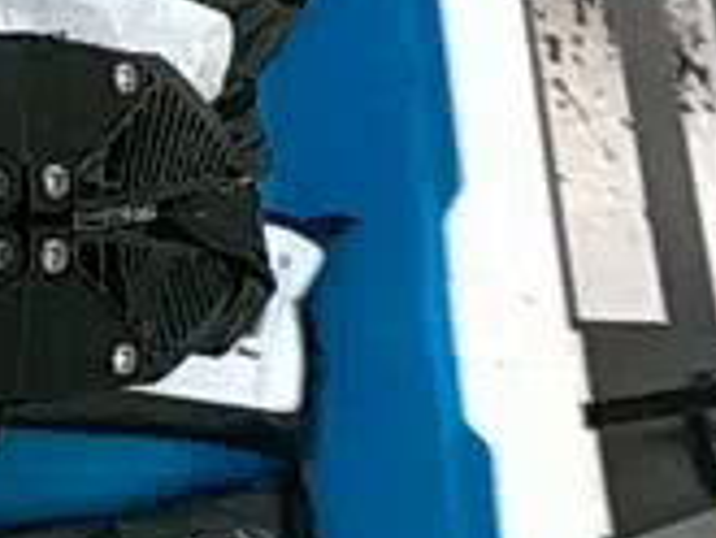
The scene depth at the packet @ (284, 349) is 30.3 cm.
In this photo, of the point at (41, 505) and the point at (557, 132), the more distant one is the point at (557, 132).
The point at (618, 410) is more remote from the camera than the point at (162, 466) by 131.3 cm.
The depth of the point at (371, 488) is 31.4 cm.
Comparing the point at (154, 527) and the point at (709, 41), the more distant object is the point at (709, 41).
distance from the packet @ (284, 349) to the point at (154, 527) is roughly 6.3 cm
